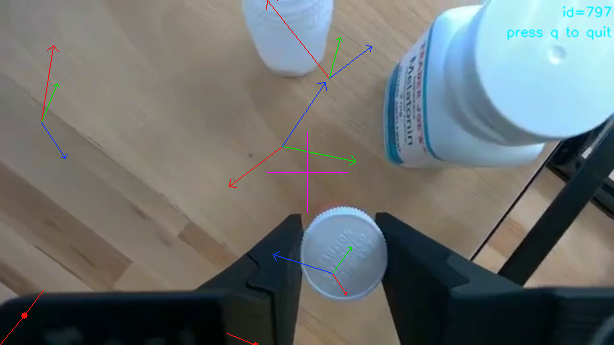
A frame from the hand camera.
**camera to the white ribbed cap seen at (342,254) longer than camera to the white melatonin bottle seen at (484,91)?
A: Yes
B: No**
A

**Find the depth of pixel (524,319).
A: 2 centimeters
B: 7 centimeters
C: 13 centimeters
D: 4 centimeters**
D

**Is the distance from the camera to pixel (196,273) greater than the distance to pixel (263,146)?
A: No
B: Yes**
B

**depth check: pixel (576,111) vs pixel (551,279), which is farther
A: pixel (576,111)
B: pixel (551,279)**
B

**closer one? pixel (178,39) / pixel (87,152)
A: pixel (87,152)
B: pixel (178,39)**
B

